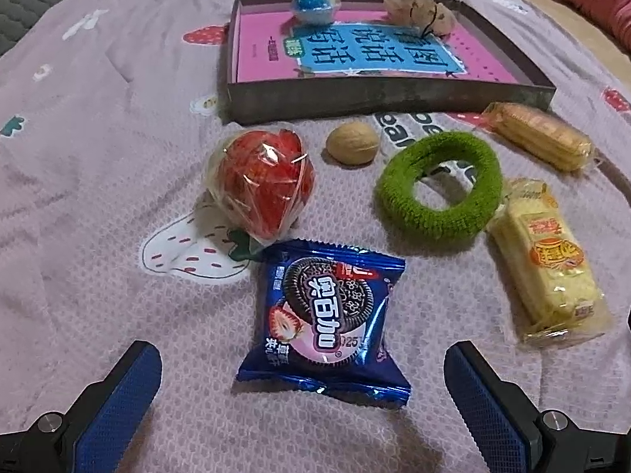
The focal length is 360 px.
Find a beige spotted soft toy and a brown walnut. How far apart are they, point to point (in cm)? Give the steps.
Beige spotted soft toy: pixel (421, 8), depth ≈ 32.6 cm
Brown walnut: pixel (353, 143), depth ≈ 22.7 cm
Difference in the image plane ≈ 21.8 cm
Depth difference = 32.6 - 22.7 = 9.9 cm
Straight-line distance = sqrt(difference in the image plane^2 + depth difference^2) = sqrt(21.8^2 + 9.9^2) = 23.9 cm
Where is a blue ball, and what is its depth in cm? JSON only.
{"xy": [315, 5], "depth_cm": 32.7}
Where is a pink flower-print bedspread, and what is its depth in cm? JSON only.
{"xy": [48, 169], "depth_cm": 22.3}
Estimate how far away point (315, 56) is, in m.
0.32
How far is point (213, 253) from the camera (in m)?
0.18
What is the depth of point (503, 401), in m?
0.08
